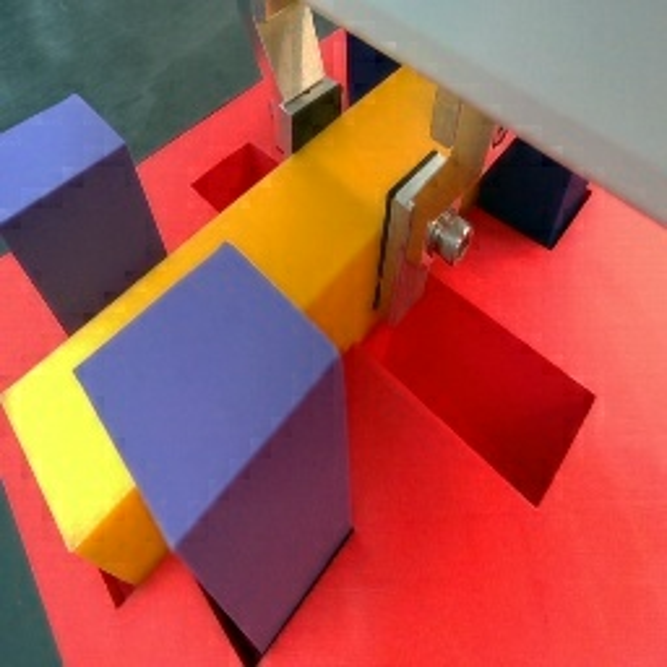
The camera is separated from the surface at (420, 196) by 0.10 metres.
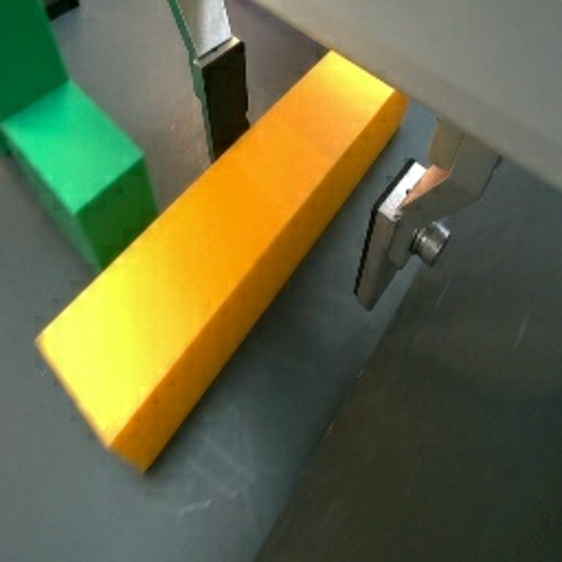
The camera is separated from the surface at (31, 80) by 0.13 metres.
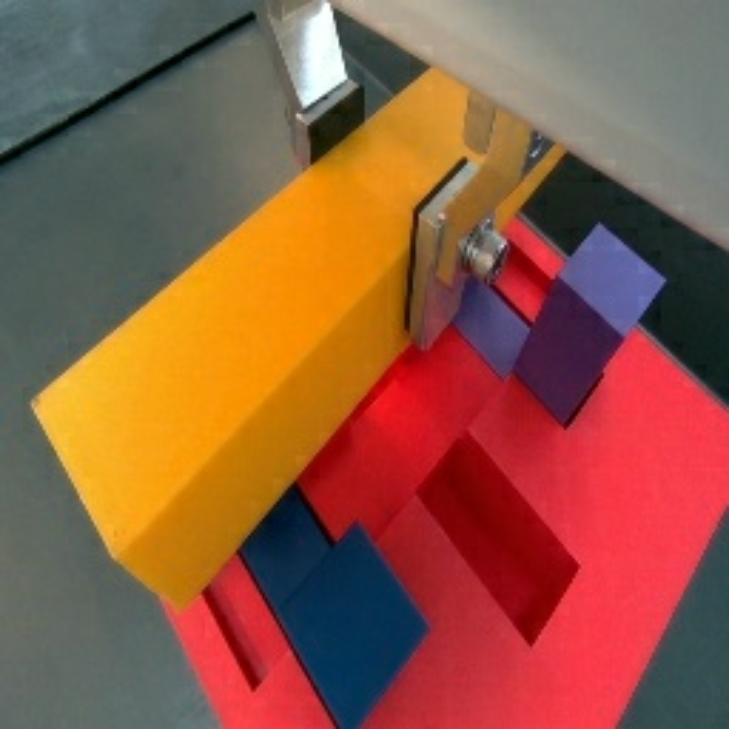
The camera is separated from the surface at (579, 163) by 0.28 metres.
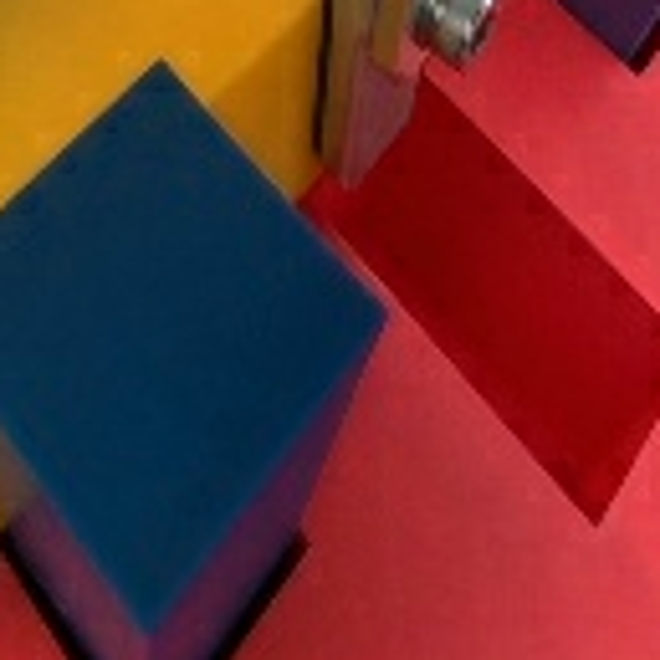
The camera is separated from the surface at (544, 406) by 0.18 metres.
